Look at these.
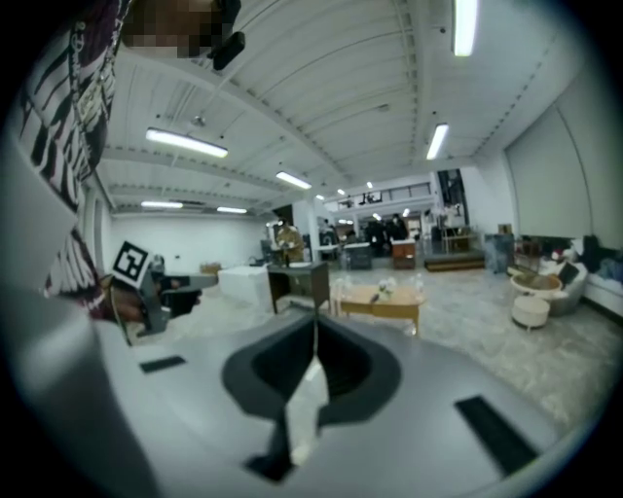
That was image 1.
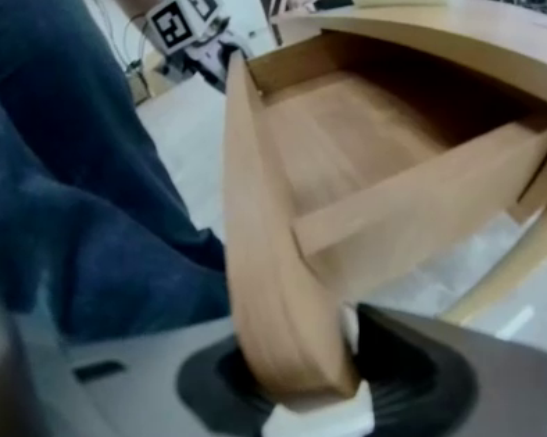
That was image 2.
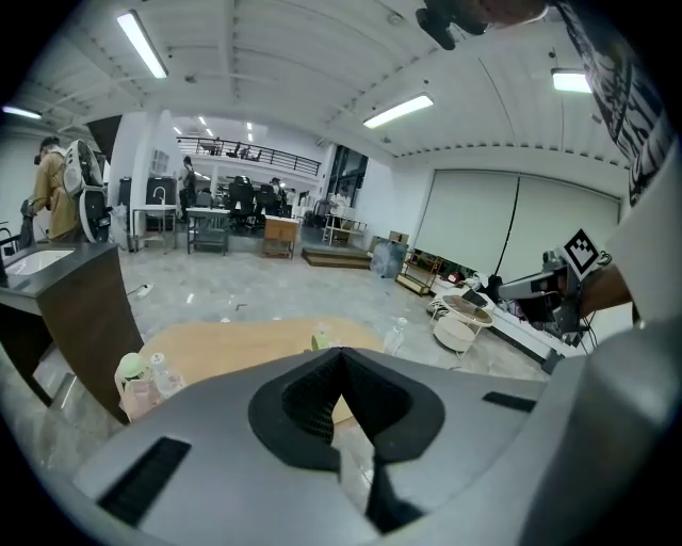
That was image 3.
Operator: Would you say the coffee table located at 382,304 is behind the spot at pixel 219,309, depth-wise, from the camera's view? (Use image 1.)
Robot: no
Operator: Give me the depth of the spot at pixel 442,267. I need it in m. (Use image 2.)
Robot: 0.38
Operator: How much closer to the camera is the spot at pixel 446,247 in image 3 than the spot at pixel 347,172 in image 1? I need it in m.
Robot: 0.83
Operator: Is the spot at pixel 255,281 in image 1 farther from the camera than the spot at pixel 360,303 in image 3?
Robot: yes
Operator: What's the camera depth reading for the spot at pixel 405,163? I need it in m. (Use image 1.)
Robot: 3.35
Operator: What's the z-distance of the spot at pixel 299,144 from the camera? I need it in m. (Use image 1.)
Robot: 2.14
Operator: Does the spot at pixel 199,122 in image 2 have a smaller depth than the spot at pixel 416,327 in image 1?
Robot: no
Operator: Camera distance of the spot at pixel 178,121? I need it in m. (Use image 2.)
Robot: 1.61
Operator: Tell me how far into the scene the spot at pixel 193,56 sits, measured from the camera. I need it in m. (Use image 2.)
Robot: 0.25
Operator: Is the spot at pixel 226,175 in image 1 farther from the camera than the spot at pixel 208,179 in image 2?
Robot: yes
